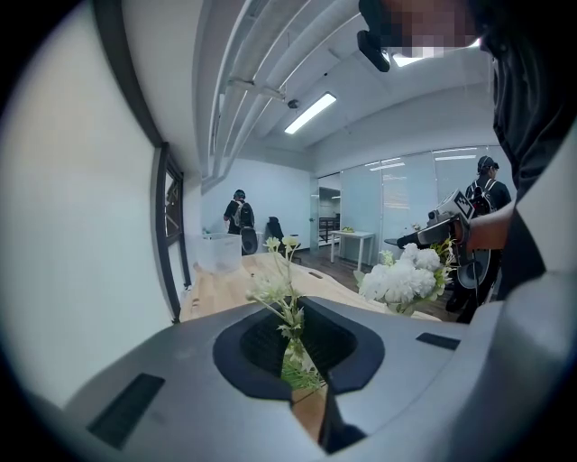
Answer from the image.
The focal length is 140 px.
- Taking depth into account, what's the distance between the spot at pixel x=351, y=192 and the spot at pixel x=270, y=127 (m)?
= 2.47
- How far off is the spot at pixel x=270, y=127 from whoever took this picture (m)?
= 2.66
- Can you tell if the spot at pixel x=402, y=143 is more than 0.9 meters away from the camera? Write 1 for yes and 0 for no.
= 1
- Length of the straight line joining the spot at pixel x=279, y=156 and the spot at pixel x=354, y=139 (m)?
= 1.93
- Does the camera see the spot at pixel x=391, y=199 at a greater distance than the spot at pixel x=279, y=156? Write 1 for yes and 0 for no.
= 0
